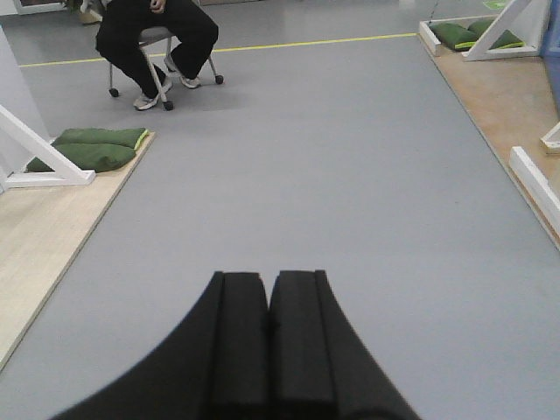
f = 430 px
the depth at pixel (146, 62)? -> Its depth is about 7.9ft.
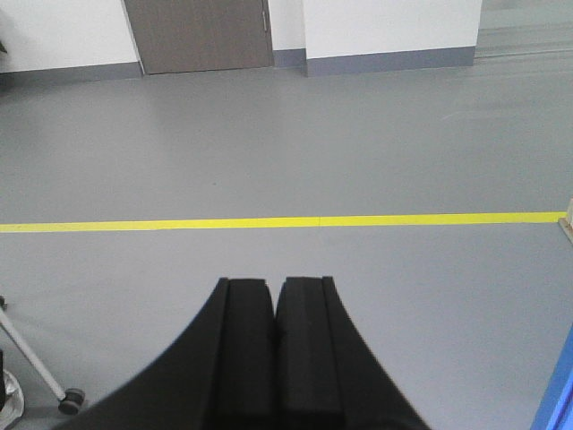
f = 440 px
the depth at pixel (167, 294)? -> Its depth is about 4.4ft.
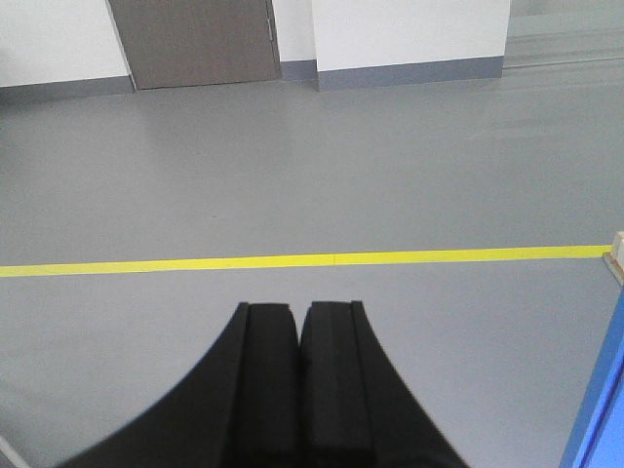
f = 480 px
the depth at pixel (110, 104)? -> Its depth is about 9.5ft.
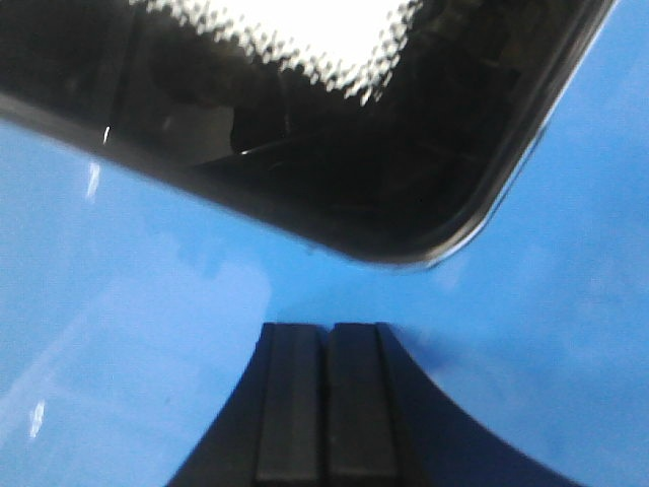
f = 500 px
the depth at pixel (171, 134)? -> Its depth is about 0.3ft.
